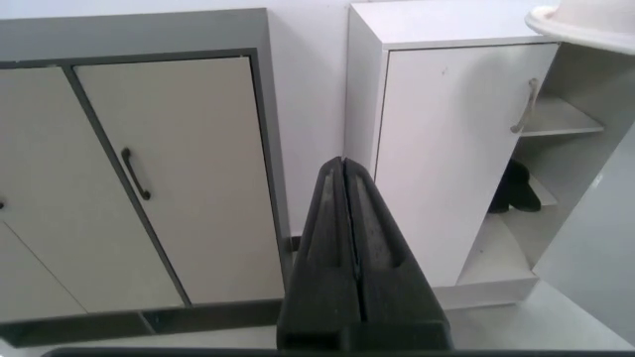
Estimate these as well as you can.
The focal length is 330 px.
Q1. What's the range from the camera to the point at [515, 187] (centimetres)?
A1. 78.9 centimetres

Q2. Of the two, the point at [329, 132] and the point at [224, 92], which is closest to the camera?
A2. the point at [224, 92]

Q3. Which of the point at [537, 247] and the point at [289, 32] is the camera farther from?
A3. the point at [537, 247]

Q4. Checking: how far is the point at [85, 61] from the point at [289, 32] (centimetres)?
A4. 38.7 centimetres

